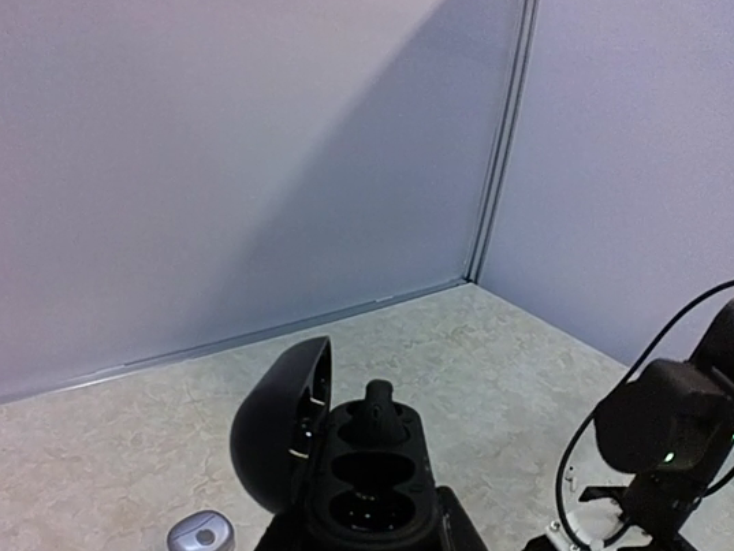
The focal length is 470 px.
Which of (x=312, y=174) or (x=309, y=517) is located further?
(x=312, y=174)

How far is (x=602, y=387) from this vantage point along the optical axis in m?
0.704

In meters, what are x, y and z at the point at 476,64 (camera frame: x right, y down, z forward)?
(0.214, -0.412, 0.832)

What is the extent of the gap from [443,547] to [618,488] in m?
0.324

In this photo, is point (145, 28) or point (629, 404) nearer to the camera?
point (629, 404)

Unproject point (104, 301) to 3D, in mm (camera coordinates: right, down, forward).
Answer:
(-340, 35, 539)

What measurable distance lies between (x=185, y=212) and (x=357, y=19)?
1.230ft

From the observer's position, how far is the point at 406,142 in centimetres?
79.5

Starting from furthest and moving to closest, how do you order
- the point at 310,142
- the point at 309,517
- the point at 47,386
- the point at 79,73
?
the point at 310,142
the point at 47,386
the point at 79,73
the point at 309,517

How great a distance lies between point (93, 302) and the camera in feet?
1.732

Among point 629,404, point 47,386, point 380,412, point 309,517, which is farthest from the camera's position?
point 47,386

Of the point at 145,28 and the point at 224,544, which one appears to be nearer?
the point at 224,544

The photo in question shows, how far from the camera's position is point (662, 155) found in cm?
72.3

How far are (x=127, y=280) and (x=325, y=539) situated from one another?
1.885 ft

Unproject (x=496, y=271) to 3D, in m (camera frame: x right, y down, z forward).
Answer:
(0.303, -0.009, 1.058)

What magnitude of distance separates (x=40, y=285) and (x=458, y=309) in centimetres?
71.9

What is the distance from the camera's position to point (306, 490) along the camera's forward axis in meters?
0.079

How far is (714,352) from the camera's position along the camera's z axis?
25.7 centimetres

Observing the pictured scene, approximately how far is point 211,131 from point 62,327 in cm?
31.9

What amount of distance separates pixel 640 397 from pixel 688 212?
65.5 cm

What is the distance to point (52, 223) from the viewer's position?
1.497 ft

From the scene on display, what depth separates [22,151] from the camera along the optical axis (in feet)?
1.317

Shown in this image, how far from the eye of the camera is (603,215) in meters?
0.836
